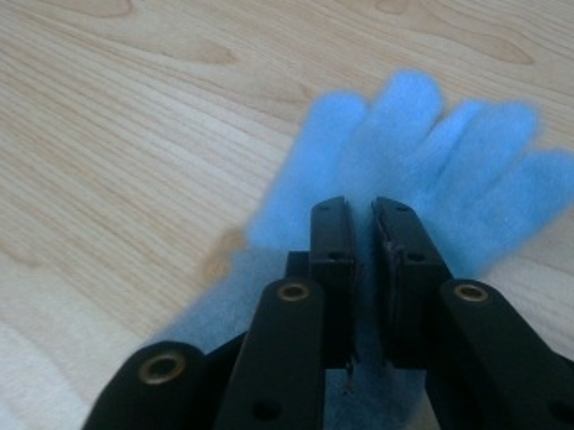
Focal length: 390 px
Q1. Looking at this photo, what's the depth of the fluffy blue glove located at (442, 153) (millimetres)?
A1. roughly 106 mm

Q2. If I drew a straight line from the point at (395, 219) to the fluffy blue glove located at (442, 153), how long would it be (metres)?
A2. roughly 0.031 m

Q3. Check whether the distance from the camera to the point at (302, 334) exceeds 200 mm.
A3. no

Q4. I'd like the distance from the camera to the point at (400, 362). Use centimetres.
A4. roughly 7.8 cm

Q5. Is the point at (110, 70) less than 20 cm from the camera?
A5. yes

